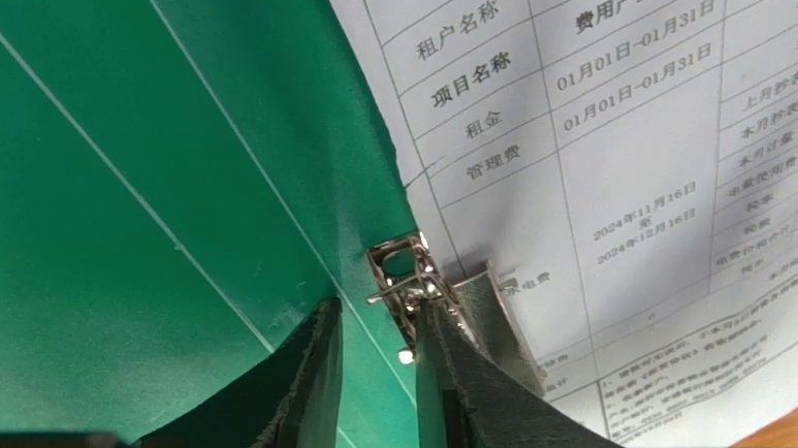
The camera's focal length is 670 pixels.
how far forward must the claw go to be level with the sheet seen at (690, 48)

3.3 cm

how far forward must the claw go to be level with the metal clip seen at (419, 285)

0.5 cm

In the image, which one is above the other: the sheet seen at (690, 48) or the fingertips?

the sheet seen at (690, 48)

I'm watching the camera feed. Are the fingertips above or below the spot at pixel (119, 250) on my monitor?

below

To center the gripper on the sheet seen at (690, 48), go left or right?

right

